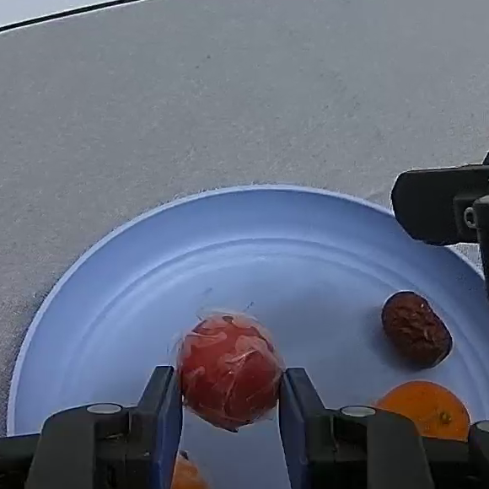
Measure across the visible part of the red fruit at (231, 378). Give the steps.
Actual size ~ 2.8 cm
Edge pixels: (204, 319), (252, 422)
Size in pixels = sqrt((252 - 204)**2 + (422 - 319)**2) = 114 px
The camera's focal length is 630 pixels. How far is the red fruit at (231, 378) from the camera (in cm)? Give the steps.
Distance = focal length * actual size / size in pixels = 630 * 2.8 / 114 = 15.5 cm
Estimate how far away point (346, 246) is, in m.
0.272
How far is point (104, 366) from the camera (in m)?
0.232
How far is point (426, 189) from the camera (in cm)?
15.5
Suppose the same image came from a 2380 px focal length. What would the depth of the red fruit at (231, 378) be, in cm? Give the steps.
Distance = focal length * actual size / size in pixels = 2380 * 2.8 / 114 = 58.5 cm
